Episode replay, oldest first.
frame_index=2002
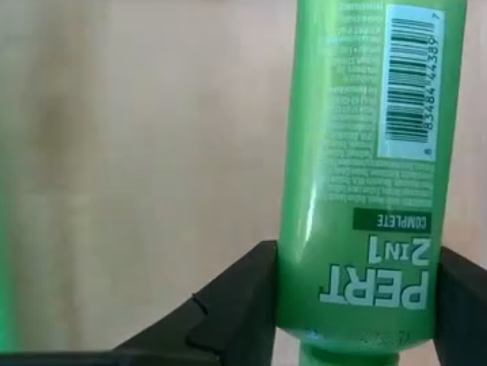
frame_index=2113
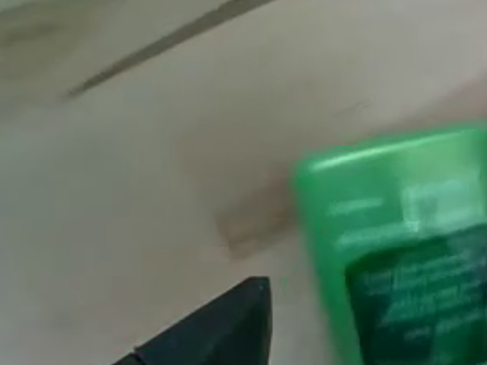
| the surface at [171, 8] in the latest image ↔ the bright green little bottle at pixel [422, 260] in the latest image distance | 7.0cm. |
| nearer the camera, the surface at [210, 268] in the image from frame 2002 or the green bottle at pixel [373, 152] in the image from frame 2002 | The green bottle at pixel [373, 152] in the image from frame 2002. |
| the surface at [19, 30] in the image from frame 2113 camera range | 12.4cm. |
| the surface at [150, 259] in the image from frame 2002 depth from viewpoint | 15.8cm. |
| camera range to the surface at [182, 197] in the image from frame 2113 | 12.4cm. |
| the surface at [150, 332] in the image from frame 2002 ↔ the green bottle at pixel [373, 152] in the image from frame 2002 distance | 5.1cm. |
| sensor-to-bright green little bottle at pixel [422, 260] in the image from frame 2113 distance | 9.5cm. |
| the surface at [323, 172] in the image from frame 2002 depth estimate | 8.7cm. |
